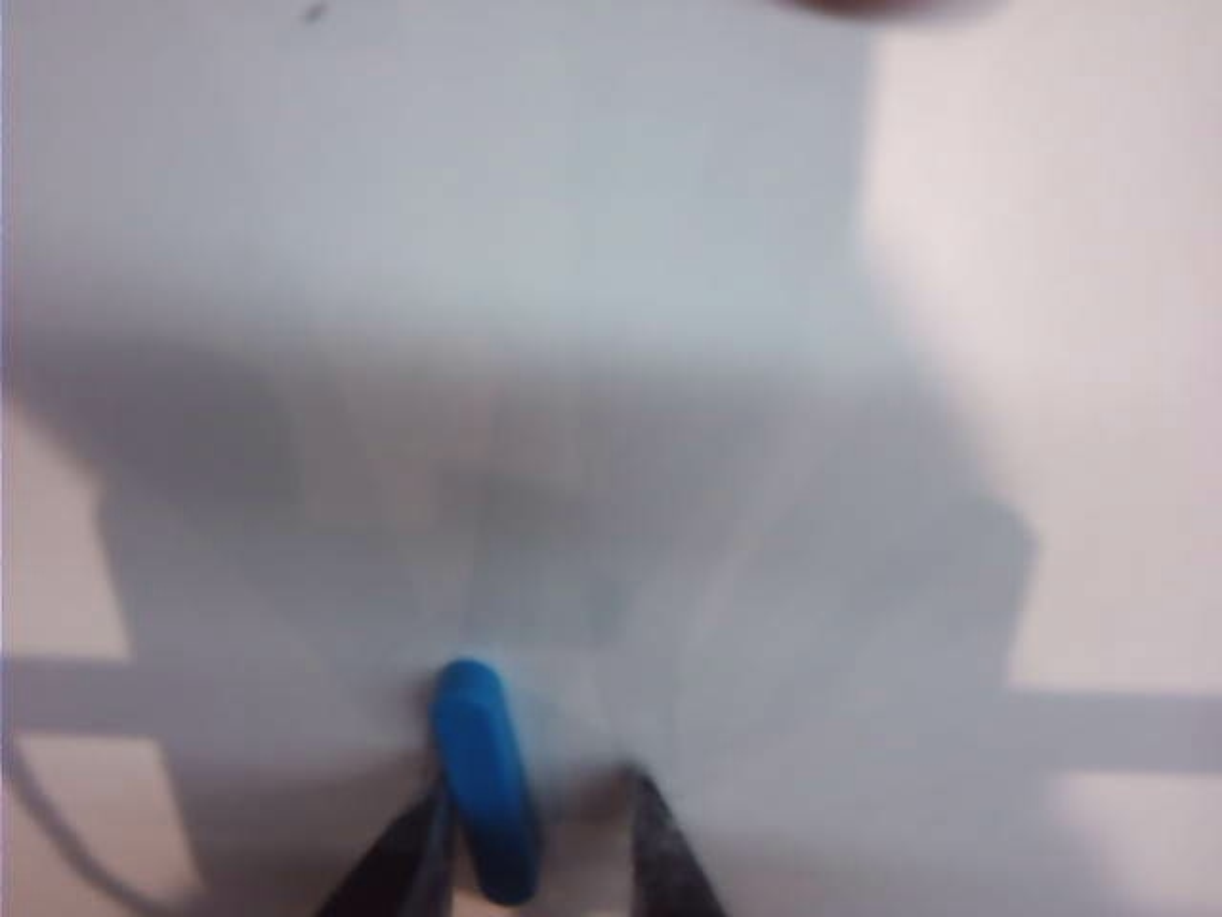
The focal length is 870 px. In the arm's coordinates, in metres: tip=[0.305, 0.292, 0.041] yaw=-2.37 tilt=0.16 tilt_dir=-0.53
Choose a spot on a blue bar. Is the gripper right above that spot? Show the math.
Blue bar: pixel (482, 774)
Spot straight below the gripper: (540, 793)
Offset right in the picture ≈ -0.006 m
Offset up in the picture ≈ 0.006 m
Picture right, in the arm's axes = (cos(yaw), sin(yaw)) = (cos(-2.37), sin(-2.37)) = (-0.717, -0.697)
Picture up, in the arm's axes = (-sin(yaw), cos(yaw)) = (0.697, -0.717)
Move = offset right × picture right + offset up × picture up = -0.006 × (-0.717, -0.697) + 0.006 × (0.697, -0.717) = (0.008, 0.000) m
Target = tip + move = (0.305, 0.292) + (0.008, 0.000) = (0.313, 0.292) m
Length of the move = √(0.008² + 0.000²) = 0.008 m
Lined up (within 0.02 m)? 0.008 < 0.02, so yes
